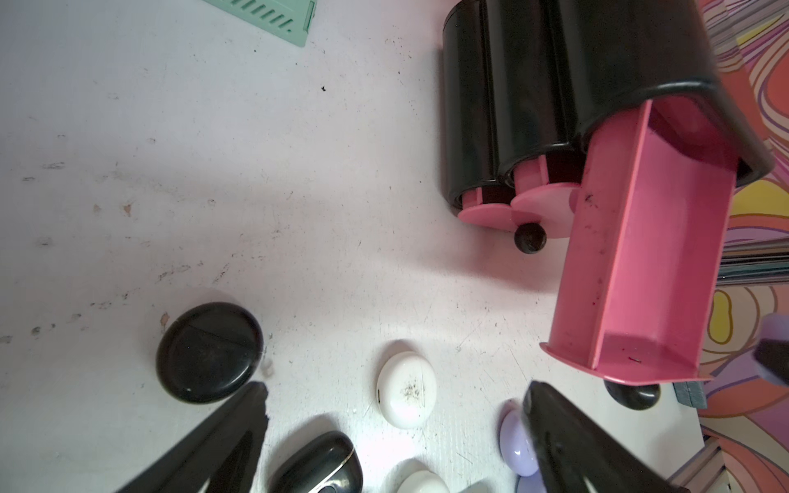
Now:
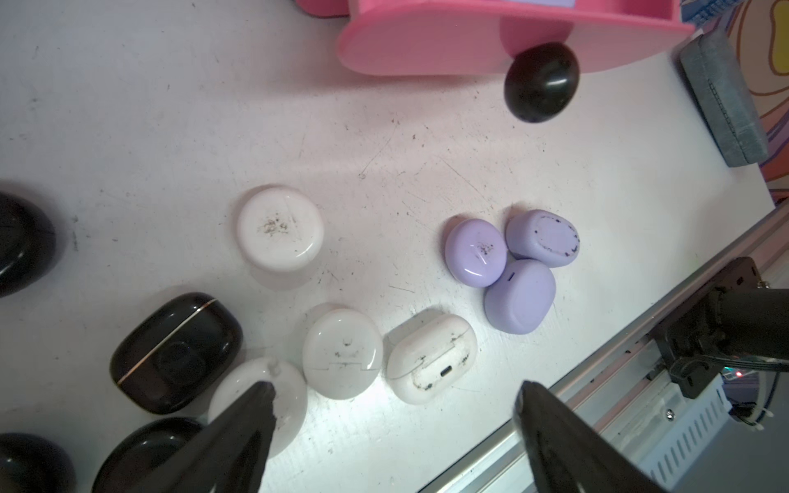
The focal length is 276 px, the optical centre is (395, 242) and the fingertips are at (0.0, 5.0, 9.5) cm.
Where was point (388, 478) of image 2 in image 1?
out of view
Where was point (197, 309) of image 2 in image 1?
[346, 454]
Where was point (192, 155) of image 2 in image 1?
[359, 302]
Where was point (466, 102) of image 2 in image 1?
[530, 304]
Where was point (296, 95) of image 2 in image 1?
[433, 271]
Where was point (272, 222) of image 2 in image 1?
[410, 387]
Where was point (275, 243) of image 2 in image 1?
[408, 406]
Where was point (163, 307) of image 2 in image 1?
[320, 440]
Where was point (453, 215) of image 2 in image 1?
[508, 398]
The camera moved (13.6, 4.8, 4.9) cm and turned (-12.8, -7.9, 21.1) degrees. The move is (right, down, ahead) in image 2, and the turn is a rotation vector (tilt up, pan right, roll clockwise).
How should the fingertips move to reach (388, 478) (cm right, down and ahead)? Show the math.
Same point in image 1: out of view, so can't triangulate
Estimated depth ≈ 17.9 cm
Right of the camera ≈ -0.4 cm
Down from the camera ≈ 14.4 cm
Offset = (right, down, depth) - fingertips = (-0.4, 14.4, 17.9) - (0.0, 5.0, 9.5) = (-0.4, 9.4, 8.4) cm
Is that point where the fingertips would close? no
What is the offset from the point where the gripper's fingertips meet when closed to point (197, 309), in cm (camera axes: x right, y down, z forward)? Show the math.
Same point in image 1: (346, 454)
Lens distortion: small
Corrected for the turn = (346, 454) rotated by (12.8, 7.9, -21.1) degrees = (447, 367)
Disparity in x = 447 - 197 = 250 px
Pixels from centre = 447 - 395 = 52 px
Depth = (focal length * move right - pixels from centre * move ahead) / disparity = (276 * 13.6 - 52 * 4.9) / 250 = (3753.6 - 254.8) / 250 = 3498.8 / 250 = 14.0 cm
Right of the camera ≈ -10.0 cm
Down from the camera ≈ 3.2 cm
Offset = (right, down, depth) - fingertips = (-10.0, 3.2, 14.0) - (0.0, 5.0, 9.5) = (-10.0, -1.8, 4.5) cm
Is that point where the fingertips would close? no
